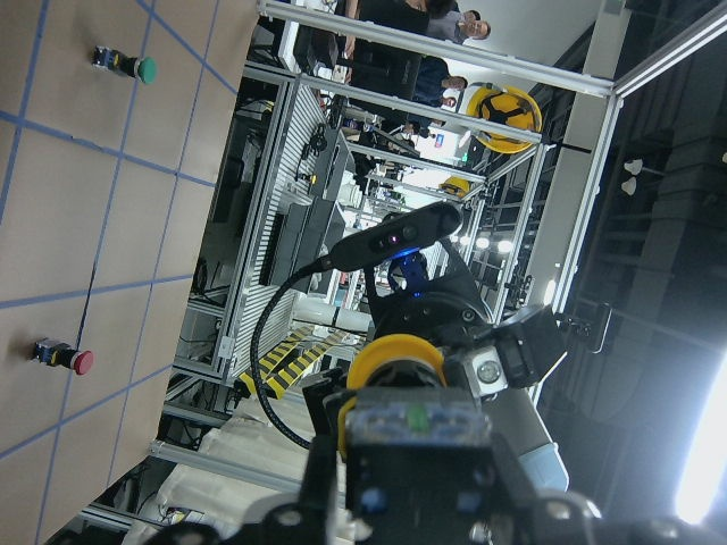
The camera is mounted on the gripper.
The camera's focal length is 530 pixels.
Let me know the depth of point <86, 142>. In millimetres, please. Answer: 788 millimetres
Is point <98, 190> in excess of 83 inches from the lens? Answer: no
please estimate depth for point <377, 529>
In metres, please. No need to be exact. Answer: 0.11 metres
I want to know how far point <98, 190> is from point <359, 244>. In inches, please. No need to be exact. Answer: 27 inches
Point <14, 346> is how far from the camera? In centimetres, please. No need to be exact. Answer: 75 centimetres
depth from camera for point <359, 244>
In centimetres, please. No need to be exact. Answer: 32 centimetres
